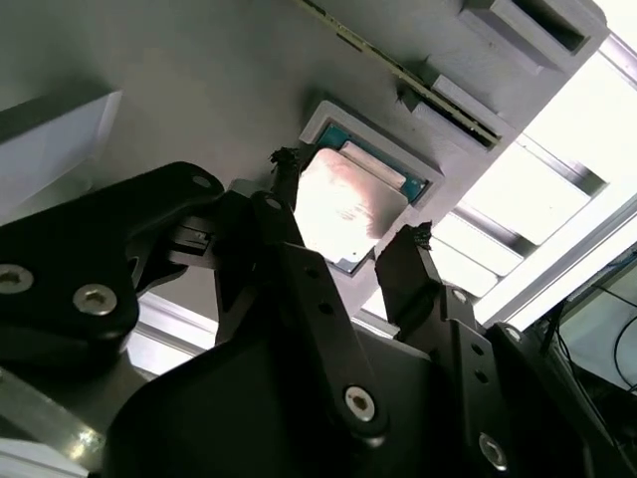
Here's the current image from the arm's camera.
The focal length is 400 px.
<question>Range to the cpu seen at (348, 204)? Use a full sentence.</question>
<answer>In camera coordinates, the cpu seen at (348, 204) has a depth of 15.9 cm.</answer>
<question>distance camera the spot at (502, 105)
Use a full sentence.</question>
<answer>The estimated depth of the spot at (502, 105) from the camera is 15.0 cm.</answer>
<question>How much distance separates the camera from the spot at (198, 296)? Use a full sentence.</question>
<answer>The distance between the lens and the spot at (198, 296) is 20.9 cm.</answer>
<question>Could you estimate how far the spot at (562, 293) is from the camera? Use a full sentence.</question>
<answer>The range from the camera to the spot at (562, 293) is 20.6 cm.</answer>
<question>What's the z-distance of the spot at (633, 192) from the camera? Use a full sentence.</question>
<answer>The camera is separated from the spot at (633, 192) by 17.6 cm.</answer>
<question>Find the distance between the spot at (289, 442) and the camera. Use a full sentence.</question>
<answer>The camera sees the spot at (289, 442) at a depth of 6.1 cm.</answer>
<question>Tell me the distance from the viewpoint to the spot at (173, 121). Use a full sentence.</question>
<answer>Looking through the camera, the spot at (173, 121) is about 15.8 cm away.</answer>
